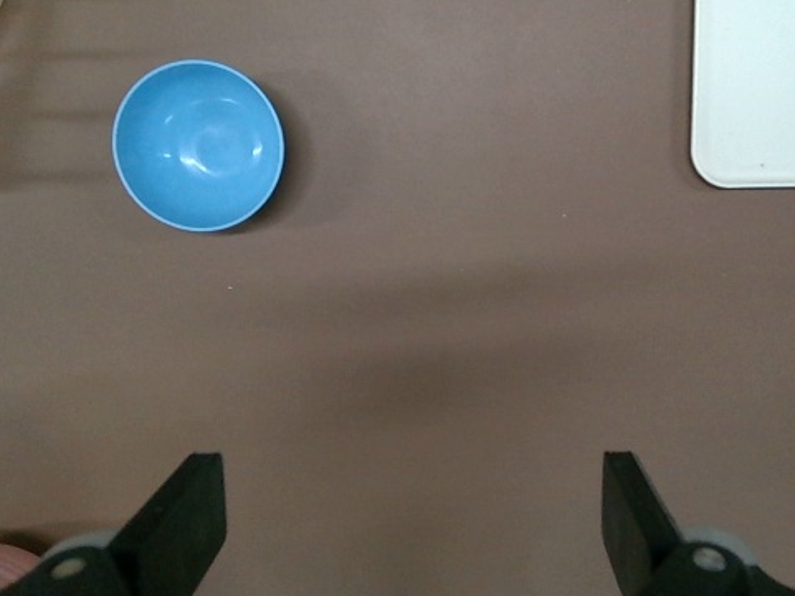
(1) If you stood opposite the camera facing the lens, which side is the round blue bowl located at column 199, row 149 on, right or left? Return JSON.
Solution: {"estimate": "right"}
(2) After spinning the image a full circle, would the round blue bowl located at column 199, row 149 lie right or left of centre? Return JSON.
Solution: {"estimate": "left"}
